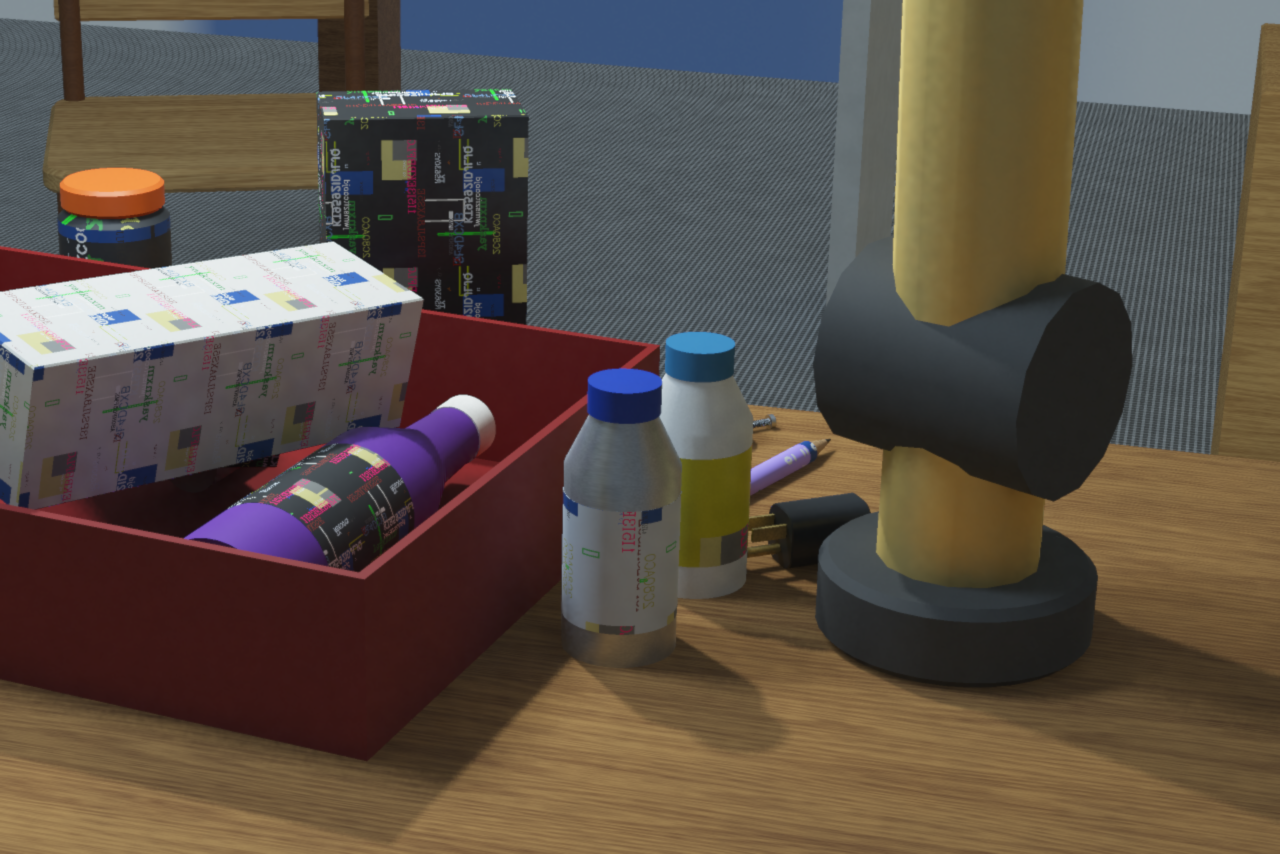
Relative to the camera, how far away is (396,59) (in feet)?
13.877

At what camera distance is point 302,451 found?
117.9cm

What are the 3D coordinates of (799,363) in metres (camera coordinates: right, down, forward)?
(0.248, -0.099, 3.667)

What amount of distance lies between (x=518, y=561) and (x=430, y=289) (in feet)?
0.784

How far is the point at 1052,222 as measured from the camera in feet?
3.021

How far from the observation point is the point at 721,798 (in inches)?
34.20

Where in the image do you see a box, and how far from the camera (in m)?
(195,369), 0.981 m

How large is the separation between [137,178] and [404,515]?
36.3 cm

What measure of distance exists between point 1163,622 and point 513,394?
0.334 metres

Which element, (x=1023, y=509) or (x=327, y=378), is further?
(x=327, y=378)

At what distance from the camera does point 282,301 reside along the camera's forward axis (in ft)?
3.366

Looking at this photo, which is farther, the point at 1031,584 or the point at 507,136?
the point at 507,136

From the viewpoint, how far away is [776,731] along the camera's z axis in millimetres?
919

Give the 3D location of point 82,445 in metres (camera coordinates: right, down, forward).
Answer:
(-0.226, 0.007, 0.956)

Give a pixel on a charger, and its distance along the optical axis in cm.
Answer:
(802, 527), 105.5 cm

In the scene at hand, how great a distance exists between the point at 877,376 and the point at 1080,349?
0.081 meters

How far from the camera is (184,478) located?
3.687 ft

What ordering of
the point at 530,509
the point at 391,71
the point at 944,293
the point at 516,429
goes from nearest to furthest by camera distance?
1. the point at 944,293
2. the point at 530,509
3. the point at 516,429
4. the point at 391,71

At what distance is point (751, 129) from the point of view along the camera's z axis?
202.50 inches
